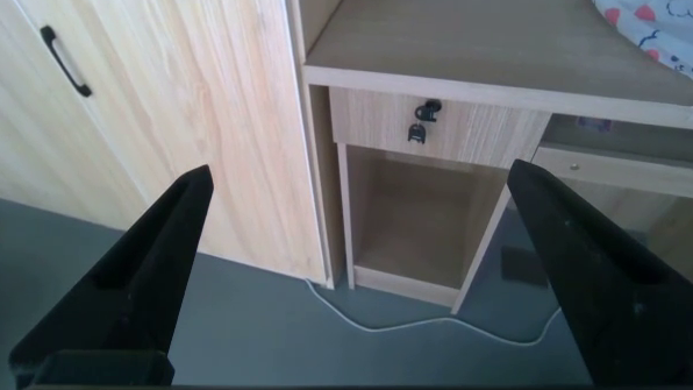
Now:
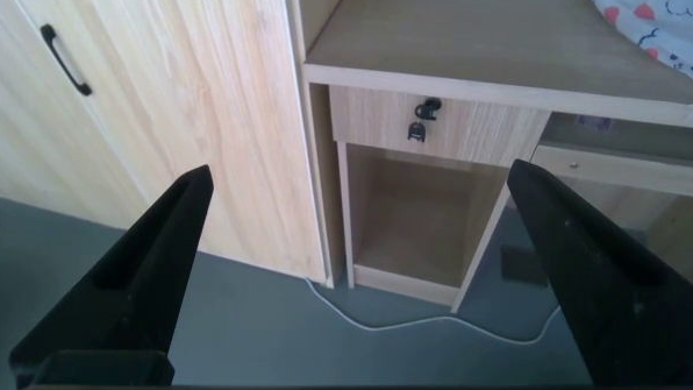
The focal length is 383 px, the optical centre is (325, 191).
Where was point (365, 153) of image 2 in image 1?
[365, 154]
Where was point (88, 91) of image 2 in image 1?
[88, 92]
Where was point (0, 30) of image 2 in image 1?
[0, 32]
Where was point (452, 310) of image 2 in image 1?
[453, 311]
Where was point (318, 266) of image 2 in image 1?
[318, 267]
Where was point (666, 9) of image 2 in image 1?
[667, 11]
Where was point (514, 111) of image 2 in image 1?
[514, 112]
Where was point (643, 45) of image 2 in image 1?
[644, 47]
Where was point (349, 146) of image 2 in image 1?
[349, 147]
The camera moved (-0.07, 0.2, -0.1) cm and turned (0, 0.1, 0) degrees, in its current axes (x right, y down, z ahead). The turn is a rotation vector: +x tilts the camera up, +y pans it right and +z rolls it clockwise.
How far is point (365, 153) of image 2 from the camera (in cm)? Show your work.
Match in image 1: (365, 154)
Lens distortion: small
Corrected for the turn = (365, 154) rotated by (0, -0.1, 0) degrees = (364, 154)
Disparity in x = 364 - 365 = -1 px, too small to triangulate
Depth: about 81.1 cm
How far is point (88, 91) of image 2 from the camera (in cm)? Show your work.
Match in image 1: (88, 92)
Lens distortion: small
Corrected for the turn = (88, 92) rotated by (0, -0.1, 0) degrees = (87, 92)
Disparity in x = 87 - 88 = -1 px, too small to triangulate
Depth: about 64.5 cm
